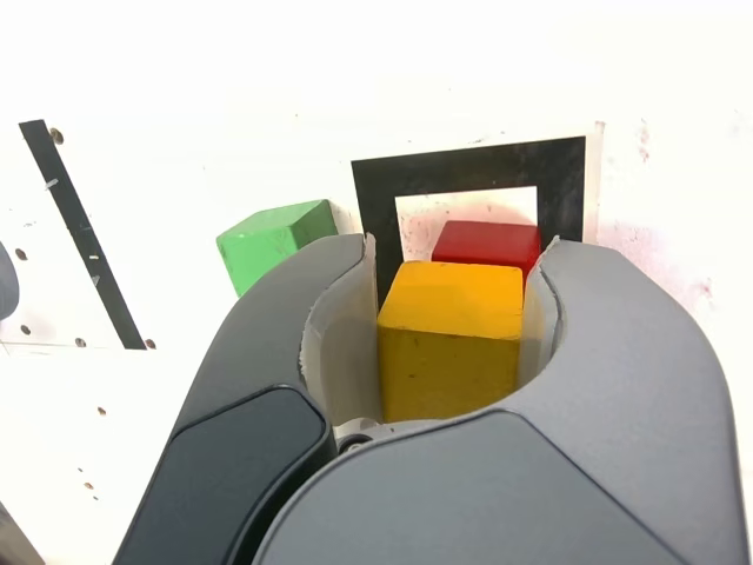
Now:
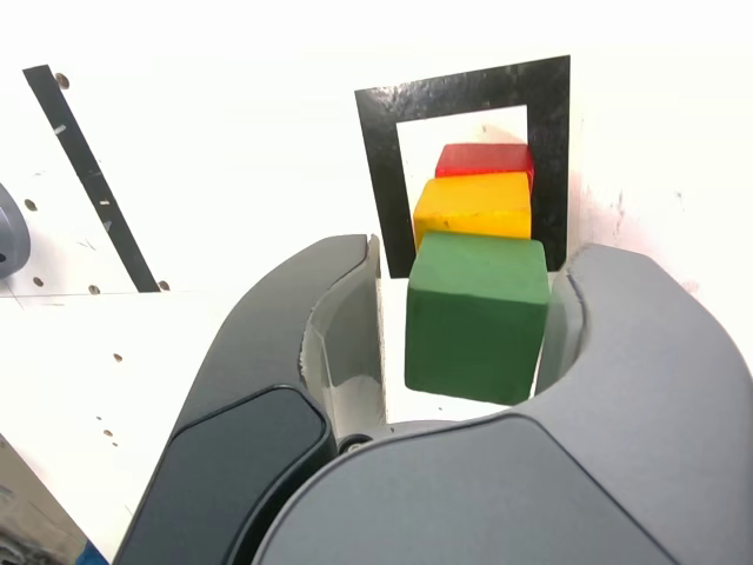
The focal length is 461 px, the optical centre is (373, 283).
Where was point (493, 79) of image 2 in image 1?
[500, 157]
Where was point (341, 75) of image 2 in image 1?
[339, 144]
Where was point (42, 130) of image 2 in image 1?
[35, 182]
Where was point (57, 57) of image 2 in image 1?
[52, 112]
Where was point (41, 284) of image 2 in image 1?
[28, 332]
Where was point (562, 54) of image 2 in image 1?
[576, 135]
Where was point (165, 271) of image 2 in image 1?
[152, 329]
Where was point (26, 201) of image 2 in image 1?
[17, 251]
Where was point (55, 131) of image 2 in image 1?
[48, 184]
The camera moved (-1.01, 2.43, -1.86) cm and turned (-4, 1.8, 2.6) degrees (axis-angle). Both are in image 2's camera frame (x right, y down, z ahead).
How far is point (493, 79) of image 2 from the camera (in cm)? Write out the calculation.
Match in image 1: (500, 157)
Lens distortion: small
Corrected for the turn = (500, 157) rotated by (4, -1.8, -2.6) degrees = (481, 117)
Disparity in y = 117 - 79 = 38 px
Pixels from centre = 117 - 283 = -166 px
Depth = (focal length * move down - pixels from centre * move ahead) / disparity = (461 * 2.43 - (-166) * (-1.86)) / 38 = (1120.23 - 308.76) / 38 = 811.47 / 38 = 21.4 cm
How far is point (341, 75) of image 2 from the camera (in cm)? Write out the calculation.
Match in image 1: (339, 144)
Lens distortion: small
Corrected for the turn = (339, 144) rotated by (4, -1.8, -2.6) degrees = (316, 110)
Disparity in y = 110 - 75 = 35 px
Pixels from centre = 110 - 283 = -173 px
Depth = (focal length * move down - pixels from centre * move ahead) / disparity = (461 * 2.43 - (-173) * (-1.86)) / 35 = (1120.23 - 321.78) / 35 = 798.45 / 35 = 22.8 cm
